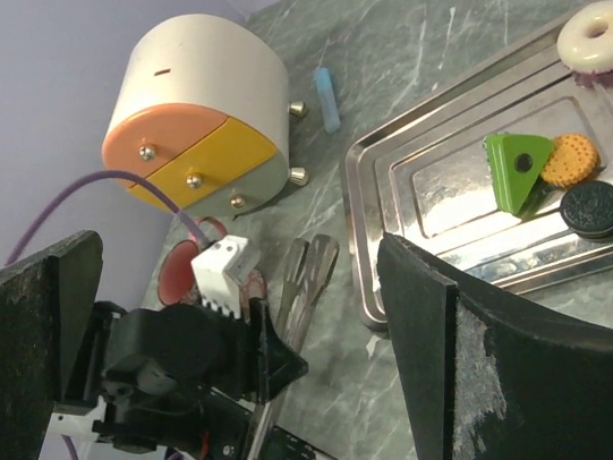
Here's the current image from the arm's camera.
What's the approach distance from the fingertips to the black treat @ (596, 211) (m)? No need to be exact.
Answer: 0.16 m
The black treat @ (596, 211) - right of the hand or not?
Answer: yes
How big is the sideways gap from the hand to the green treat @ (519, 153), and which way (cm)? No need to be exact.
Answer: right 24 cm
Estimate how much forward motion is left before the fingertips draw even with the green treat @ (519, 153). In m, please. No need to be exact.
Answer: 0.22 m
